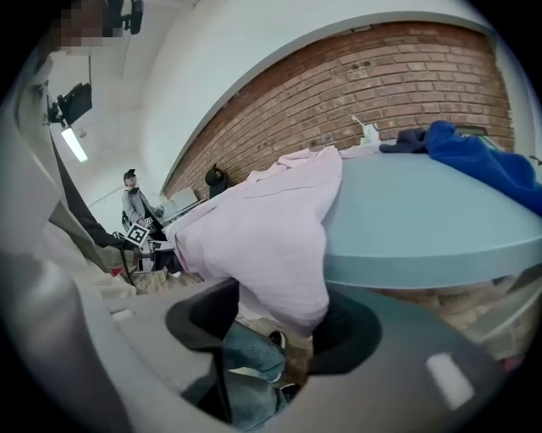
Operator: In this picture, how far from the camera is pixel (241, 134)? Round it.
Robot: Depth: 92cm.
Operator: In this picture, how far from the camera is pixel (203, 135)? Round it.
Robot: Depth: 114cm.
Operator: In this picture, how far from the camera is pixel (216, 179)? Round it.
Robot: Depth: 109cm.
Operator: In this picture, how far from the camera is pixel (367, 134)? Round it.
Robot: Depth: 47cm.
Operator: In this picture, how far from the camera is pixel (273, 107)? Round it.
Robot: Depth: 70cm.
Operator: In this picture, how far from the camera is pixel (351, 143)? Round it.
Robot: Depth: 60cm.
